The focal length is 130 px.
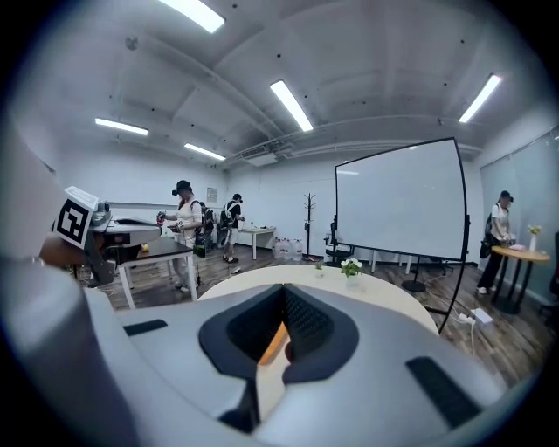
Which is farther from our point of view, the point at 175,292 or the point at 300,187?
the point at 300,187

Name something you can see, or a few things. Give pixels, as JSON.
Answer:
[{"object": "thin orange strip", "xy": [272, 342]}]

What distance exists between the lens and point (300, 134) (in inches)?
122.26

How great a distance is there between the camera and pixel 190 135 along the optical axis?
2924 mm

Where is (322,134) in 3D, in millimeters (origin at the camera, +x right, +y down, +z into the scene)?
(1041, -2345, 3141)

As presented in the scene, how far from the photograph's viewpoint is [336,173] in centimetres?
140.0

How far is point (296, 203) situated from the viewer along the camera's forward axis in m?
3.697

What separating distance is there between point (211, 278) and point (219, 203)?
3.743 meters

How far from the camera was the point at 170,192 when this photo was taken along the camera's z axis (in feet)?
11.174

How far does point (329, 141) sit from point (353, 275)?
3676mm

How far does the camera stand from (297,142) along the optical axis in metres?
3.466

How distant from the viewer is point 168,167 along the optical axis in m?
3.216

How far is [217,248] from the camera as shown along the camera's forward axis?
418.9cm

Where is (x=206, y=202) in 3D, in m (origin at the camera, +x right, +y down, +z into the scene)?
(-2.980, -0.717, 4.582)

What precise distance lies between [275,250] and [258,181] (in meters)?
2.469

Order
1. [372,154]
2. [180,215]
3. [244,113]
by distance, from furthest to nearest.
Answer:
1. [244,113]
2. [180,215]
3. [372,154]

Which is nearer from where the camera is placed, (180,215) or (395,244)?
(395,244)

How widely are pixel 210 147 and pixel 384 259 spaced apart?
5853mm
